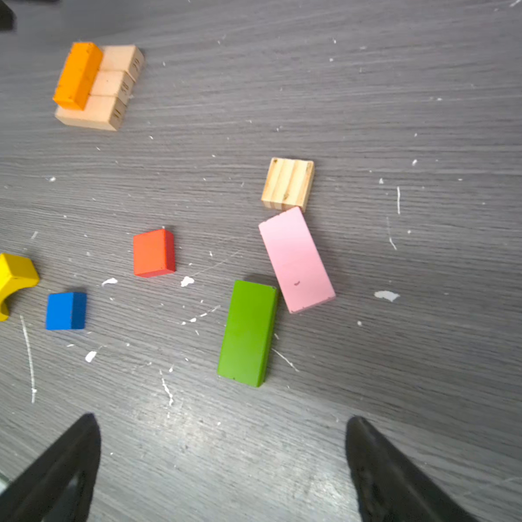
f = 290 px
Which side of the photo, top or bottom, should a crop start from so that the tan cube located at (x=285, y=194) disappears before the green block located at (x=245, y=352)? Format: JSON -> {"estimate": "top"}
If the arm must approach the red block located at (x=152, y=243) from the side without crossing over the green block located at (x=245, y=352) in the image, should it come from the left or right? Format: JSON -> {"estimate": "left"}
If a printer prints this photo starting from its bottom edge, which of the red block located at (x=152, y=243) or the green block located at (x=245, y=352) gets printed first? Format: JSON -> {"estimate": "the green block"}
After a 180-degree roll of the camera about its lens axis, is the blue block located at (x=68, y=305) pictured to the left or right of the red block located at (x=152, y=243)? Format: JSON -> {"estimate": "right"}
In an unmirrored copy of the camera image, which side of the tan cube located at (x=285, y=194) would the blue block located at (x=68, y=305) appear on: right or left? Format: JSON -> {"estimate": "left"}
